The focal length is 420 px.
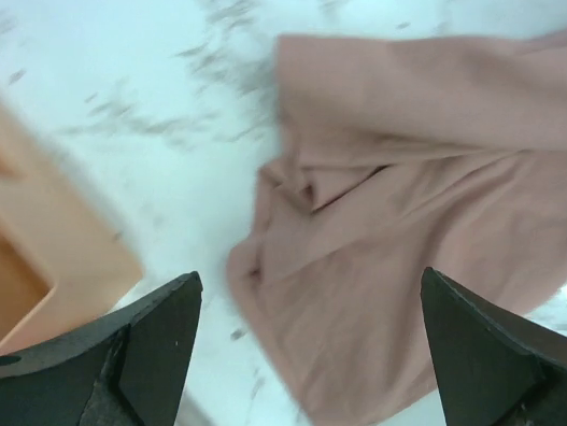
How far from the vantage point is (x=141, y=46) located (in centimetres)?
31.1

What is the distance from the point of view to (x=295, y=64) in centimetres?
26.2

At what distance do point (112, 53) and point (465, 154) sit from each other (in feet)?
0.835

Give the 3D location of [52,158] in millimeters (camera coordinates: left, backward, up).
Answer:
(167, -318, 39)

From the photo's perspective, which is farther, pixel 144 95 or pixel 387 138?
pixel 144 95

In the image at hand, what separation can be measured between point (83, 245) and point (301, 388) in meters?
0.166

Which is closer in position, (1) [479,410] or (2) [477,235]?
(1) [479,410]

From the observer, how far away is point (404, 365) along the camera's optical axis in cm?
26.4

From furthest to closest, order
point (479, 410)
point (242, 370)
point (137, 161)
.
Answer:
point (137, 161), point (242, 370), point (479, 410)

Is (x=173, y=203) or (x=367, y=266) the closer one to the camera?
(x=367, y=266)

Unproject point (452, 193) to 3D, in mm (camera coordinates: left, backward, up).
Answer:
(-107, -262, 13)

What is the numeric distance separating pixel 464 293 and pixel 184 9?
0.282 m

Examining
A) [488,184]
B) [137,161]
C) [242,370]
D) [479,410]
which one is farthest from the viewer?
[137,161]

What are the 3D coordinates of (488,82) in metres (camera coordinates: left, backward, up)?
(-0.115, -0.231, 0.073)

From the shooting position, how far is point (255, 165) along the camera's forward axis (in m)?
0.291

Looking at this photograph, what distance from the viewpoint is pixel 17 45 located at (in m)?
0.329

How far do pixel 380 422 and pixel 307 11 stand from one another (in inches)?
11.00

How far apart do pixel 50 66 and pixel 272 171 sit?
185 mm

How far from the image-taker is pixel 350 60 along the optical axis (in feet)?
0.843

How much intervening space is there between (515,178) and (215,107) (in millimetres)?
205

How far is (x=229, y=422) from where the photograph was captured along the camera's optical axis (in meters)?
0.284

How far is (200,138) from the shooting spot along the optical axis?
0.982ft

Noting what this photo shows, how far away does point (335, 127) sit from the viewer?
273 millimetres
